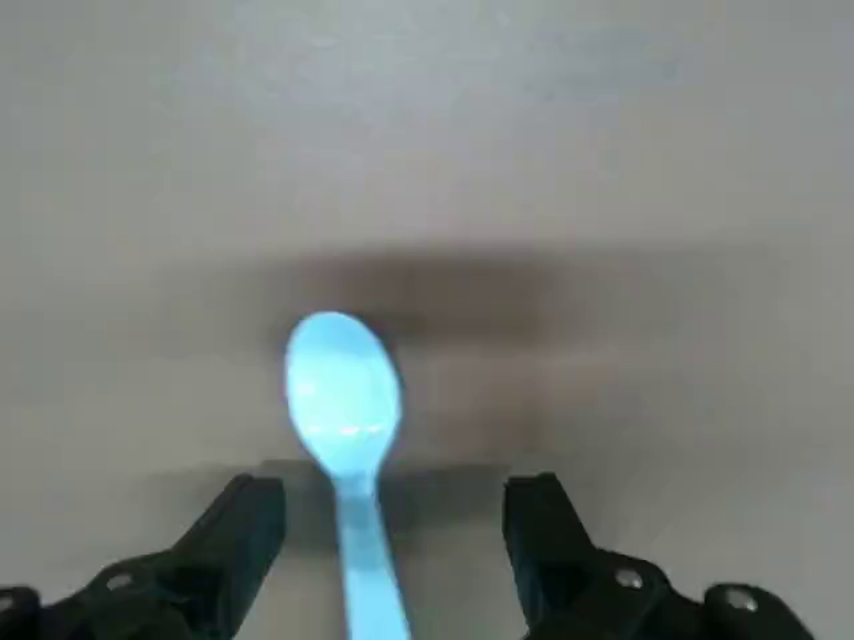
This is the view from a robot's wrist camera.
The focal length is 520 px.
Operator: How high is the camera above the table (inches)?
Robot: 5.9 inches
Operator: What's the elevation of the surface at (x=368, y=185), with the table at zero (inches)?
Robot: 0.0 inches
